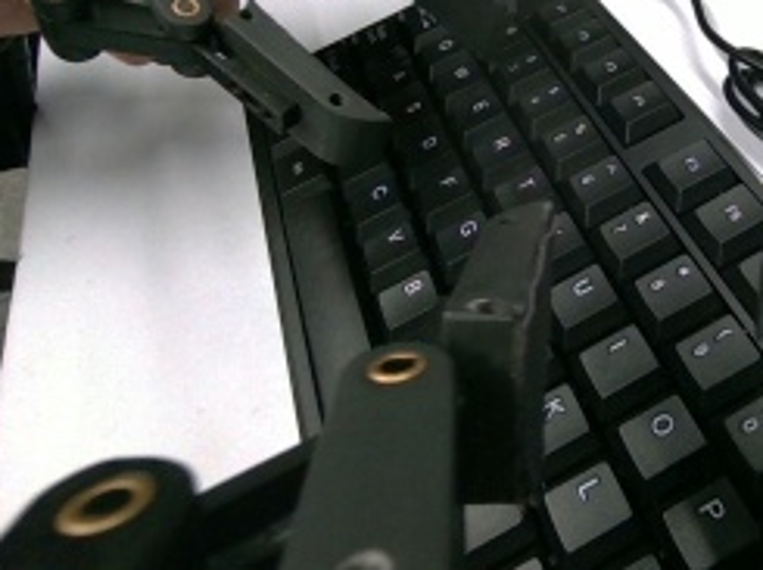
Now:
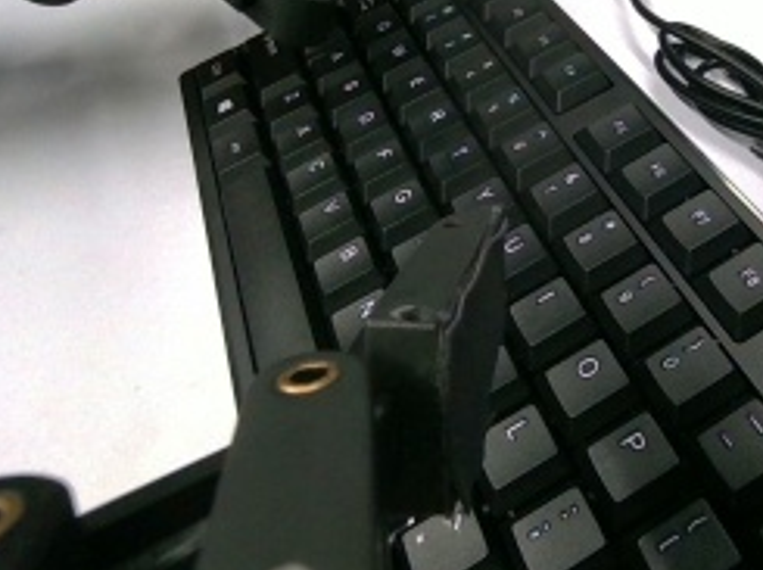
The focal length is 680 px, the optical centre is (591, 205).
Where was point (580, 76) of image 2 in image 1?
[650, 107]
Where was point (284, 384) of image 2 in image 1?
on the gripper
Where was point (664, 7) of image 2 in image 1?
[732, 31]
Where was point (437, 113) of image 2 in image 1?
[502, 141]
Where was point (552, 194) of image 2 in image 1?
[623, 234]
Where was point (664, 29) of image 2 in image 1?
[734, 56]
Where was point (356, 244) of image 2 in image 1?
[421, 278]
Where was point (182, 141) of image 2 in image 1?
[243, 155]
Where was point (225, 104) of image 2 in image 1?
hidden
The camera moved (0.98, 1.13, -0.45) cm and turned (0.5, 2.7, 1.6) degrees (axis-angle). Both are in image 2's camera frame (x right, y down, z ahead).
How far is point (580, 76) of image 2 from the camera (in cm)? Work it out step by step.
In image 1: (650, 107)
Lens distortion: small
Corrected for the turn = (650, 107) rotated by (-0.5, -2.7, -1.6) degrees = (615, 112)
Disparity in y = 112 - 76 = 36 px
Pixels from centre = 112 - 205 = -93 px
Depth = (focal length * move down - pixels from centre * move ahead) / disparity = (680 * 1.13 - (-93) * (-0.45)) / 36 = (768.4 - 41.85) / 36 = 726.55 / 36 = 20.2 cm
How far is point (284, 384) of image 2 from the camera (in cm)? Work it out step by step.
In image 1: it moves with the camera, so can't triangulate
Depth by eye: about 6.4 cm
